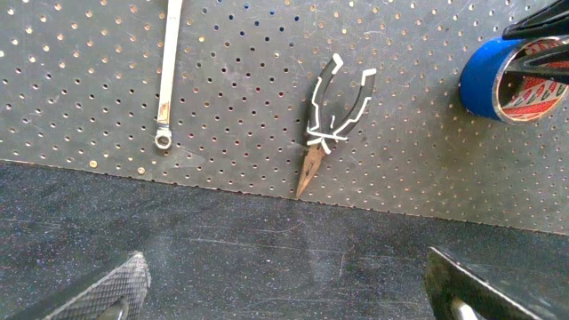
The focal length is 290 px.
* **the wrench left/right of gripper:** Left
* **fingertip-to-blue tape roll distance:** 34 centimeters
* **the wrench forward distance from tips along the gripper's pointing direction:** 23 centimeters
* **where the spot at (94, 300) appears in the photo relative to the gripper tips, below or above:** Below
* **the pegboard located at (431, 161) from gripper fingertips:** 34 centimeters
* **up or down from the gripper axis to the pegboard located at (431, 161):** Down
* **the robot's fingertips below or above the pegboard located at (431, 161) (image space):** Below
